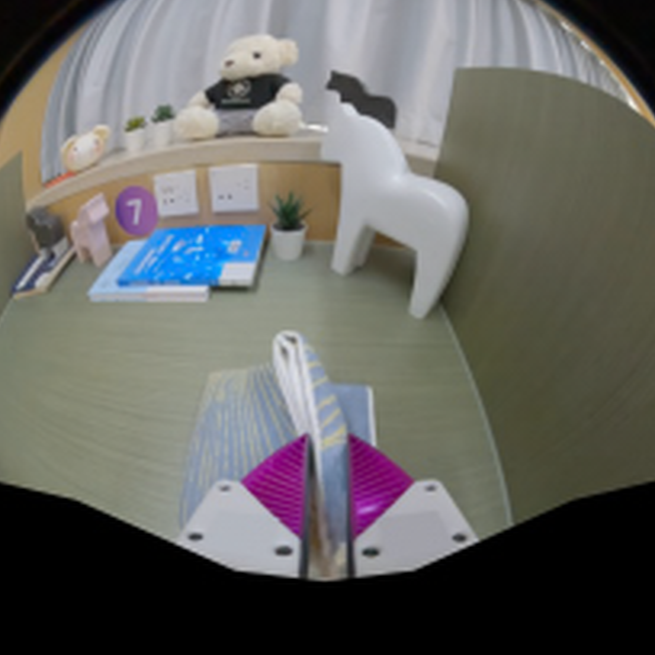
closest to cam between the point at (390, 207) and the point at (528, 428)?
The point at (528, 428).
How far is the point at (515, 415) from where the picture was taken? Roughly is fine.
24 centimeters.
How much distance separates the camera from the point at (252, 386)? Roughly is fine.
27 centimeters.
